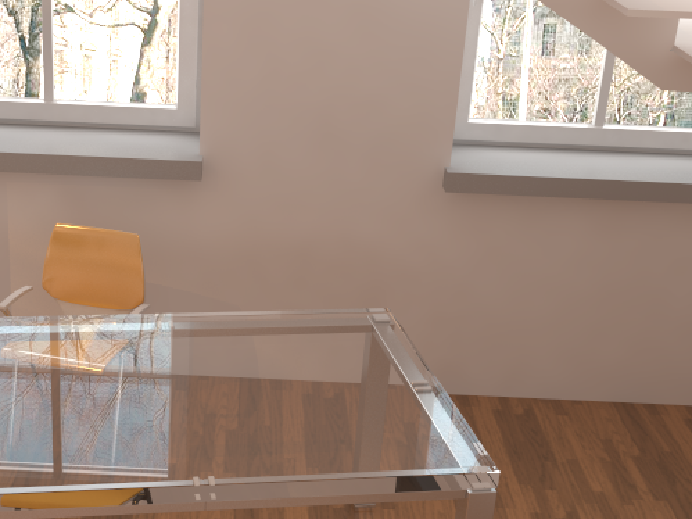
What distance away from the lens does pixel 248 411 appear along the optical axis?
3426mm

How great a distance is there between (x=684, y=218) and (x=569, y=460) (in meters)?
1.08

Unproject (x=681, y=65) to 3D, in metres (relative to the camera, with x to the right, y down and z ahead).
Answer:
(1.08, -0.62, 4.19)

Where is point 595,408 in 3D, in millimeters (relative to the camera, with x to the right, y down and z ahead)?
(1054, 636, 5304)

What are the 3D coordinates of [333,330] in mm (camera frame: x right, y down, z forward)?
(-41, 232, 3997)

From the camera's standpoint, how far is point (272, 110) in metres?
4.83

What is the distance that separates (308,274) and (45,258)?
109cm

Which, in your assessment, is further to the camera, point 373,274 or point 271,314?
point 373,274

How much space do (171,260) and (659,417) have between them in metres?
2.15

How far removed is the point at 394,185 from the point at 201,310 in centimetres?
95

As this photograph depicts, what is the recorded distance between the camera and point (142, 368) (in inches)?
143

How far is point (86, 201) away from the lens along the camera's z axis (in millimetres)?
4912

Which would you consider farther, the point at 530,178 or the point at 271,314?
the point at 530,178

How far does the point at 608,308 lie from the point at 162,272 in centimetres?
185

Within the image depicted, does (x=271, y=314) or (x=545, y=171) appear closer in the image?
(x=271, y=314)

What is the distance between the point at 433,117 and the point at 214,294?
114cm

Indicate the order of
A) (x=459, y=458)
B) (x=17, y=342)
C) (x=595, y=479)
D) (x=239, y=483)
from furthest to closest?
(x=595, y=479) → (x=17, y=342) → (x=459, y=458) → (x=239, y=483)

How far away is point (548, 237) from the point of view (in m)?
5.09

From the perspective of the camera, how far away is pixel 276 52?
15.6 ft

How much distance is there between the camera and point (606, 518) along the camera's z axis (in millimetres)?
4477

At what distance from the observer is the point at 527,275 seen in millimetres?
5146

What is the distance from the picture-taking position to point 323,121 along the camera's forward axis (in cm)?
486

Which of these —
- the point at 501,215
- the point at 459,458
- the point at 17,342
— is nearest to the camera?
the point at 459,458
